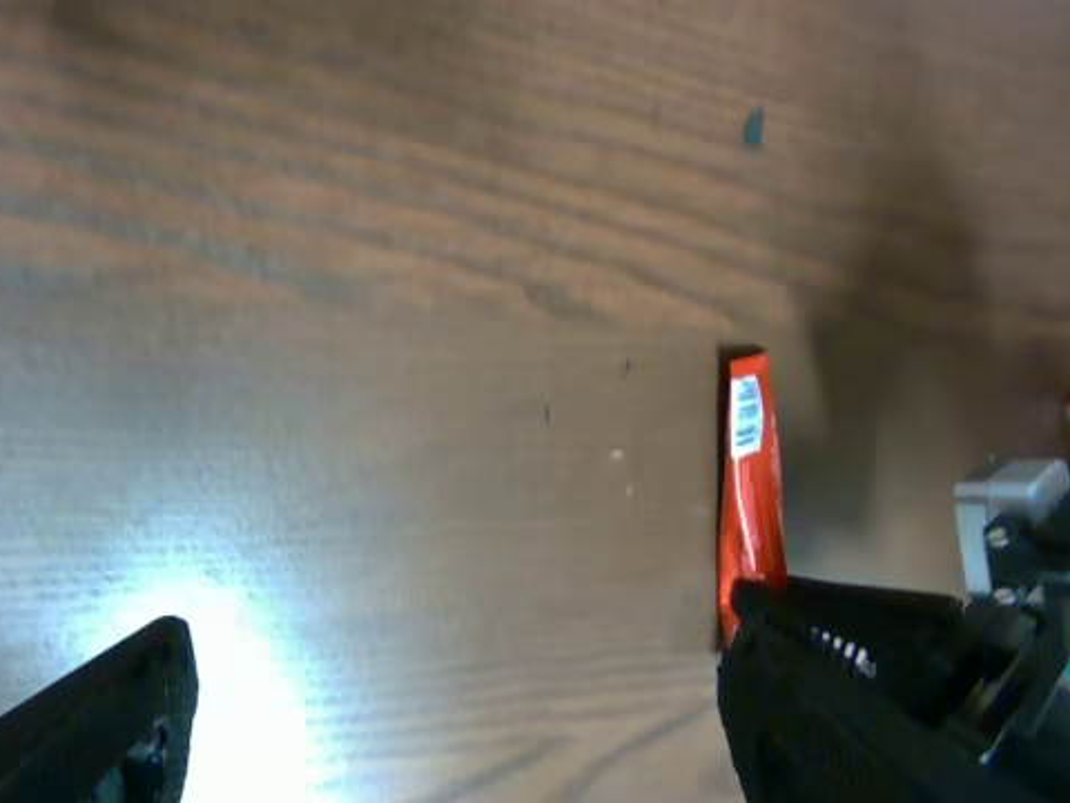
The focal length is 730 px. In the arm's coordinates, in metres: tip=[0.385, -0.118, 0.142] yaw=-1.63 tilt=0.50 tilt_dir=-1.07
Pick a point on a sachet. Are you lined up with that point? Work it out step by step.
Sachet: at (747, 482)
Where the gripper would land: (251, 419)
Error right in the image ≈ 0.207 m
Error up in the image ≈ -0.043 m
Image right, in the arm's axes = (cos(yaw), sin(yaw)) = (cos(-1.63), sin(-1.63)) = (-0.059, -0.998)
Image up, in the arm's axes = (-sin(yaw), cos(yaw)) = (0.998, -0.059)
Move = error right × image right + error up × image up = 0.207 × (-0.059, -0.998) + (-0.043) × (0.998, -0.059) = (-0.055, -0.204) m
Target = tip + move = (0.385, -0.118) + (-0.055, -0.204) = (0.330, -0.322) m
Length of the move = √((-0.055)² + (-0.204)²) = 0.211 m
Lined up (within 0.02 m)? 0.211 ≥ 0.02, so no
